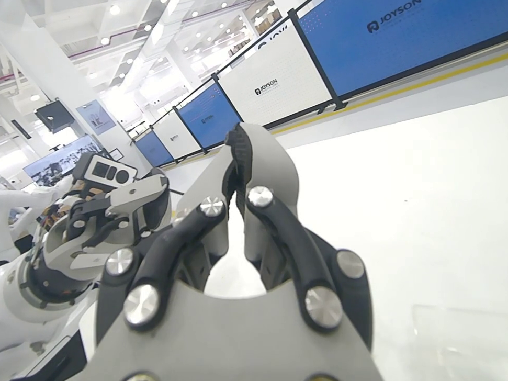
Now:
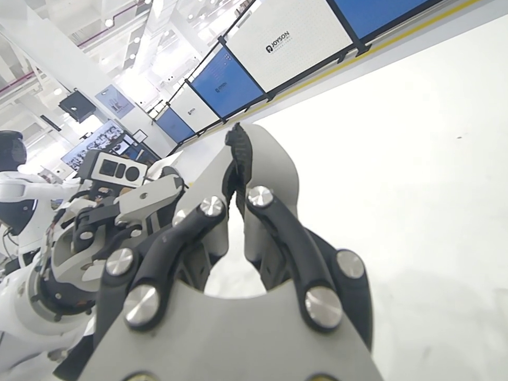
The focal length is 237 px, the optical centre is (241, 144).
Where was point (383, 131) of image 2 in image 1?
[356, 188]
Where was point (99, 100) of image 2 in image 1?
[80, 113]
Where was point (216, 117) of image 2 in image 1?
[198, 147]
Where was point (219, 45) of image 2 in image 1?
[212, 80]
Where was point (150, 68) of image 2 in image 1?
[137, 89]
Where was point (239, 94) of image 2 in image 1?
[224, 128]
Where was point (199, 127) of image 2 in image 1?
[179, 155]
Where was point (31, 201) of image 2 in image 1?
out of view
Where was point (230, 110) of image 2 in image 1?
[212, 142]
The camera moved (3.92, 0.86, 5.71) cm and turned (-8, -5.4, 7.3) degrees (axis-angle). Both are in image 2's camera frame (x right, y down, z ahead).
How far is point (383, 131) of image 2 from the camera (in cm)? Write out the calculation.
Match in image 1: (356, 188)
Lens distortion: small
Corrected for the turn = (356, 188) rotated by (8, 5.4, -7.3) degrees = (386, 139)
Disparity in y = 139 - 131 = 8 px, too small to triangulate
Depth ~ 30.1 cm
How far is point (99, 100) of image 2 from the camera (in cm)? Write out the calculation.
Match in image 1: (80, 113)
Lens distortion: small
Corrected for the turn = (80, 113) rotated by (8, 5.4, -7.3) degrees = (103, 100)
Disparity in x = 103 - 99 = 4 px, too small to triangulate
Depth ~ 490.6 cm
